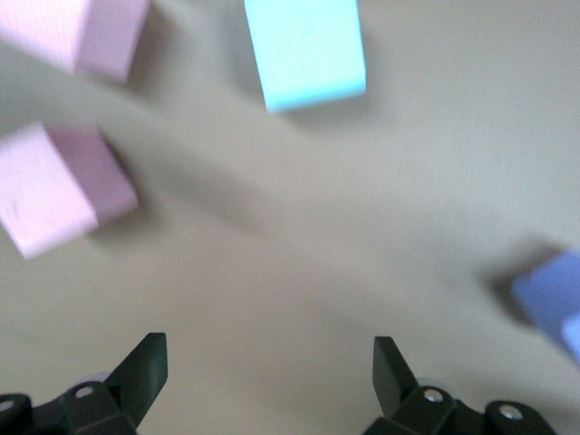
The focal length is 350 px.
Which direction should a lid resting on the light blue block at pixel x=306, y=41 be shifted in the image to cover the pink block at pixel x=65, y=186 instead, left or right?
Answer:
left
Supposing the image were spun a quarter turn four times, would the pink block at pixel x=65, y=186 lie to the right or left of the light blue block at pixel x=306, y=41?
Answer:
left
